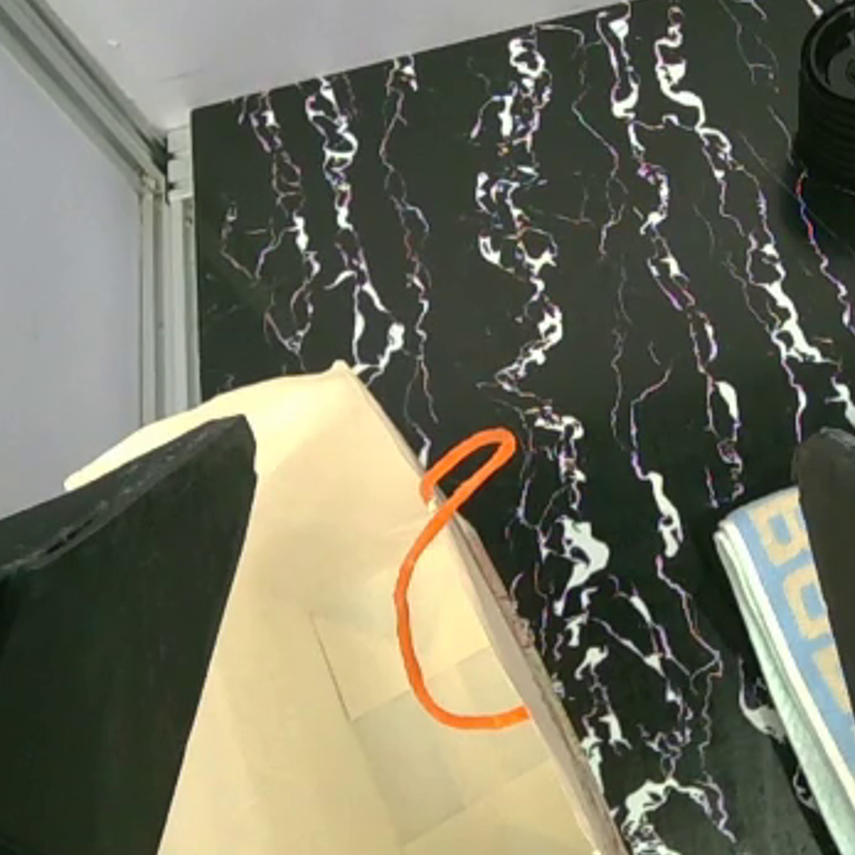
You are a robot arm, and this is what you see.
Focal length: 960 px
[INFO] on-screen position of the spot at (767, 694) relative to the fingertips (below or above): below
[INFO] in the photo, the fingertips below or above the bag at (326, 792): above
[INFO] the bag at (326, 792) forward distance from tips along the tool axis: 0.04m
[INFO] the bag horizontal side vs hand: left
